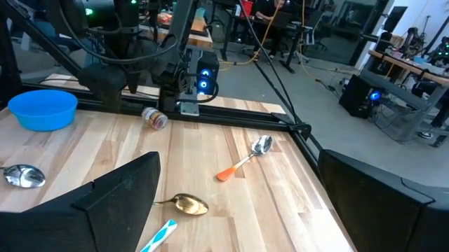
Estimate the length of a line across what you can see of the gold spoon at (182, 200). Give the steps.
Physical size ≈ 3.0 cm
Opposite edges: (180, 210), (184, 193)
Apparent size = √((184 - 180)² + (210 - 193)²) = 17 px
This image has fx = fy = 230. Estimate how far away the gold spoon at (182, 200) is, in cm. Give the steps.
Distance from the camera = focal length × physical size / apparent size = 230 × 3.0 / 17 = 40.6 cm
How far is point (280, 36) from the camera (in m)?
4.711
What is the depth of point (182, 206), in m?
0.384
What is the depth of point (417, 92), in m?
2.908
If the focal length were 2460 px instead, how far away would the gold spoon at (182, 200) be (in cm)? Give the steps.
Distance from the camera = focal length × physical size / apparent size = 2460 × 3.0 / 17 = 434.1 cm
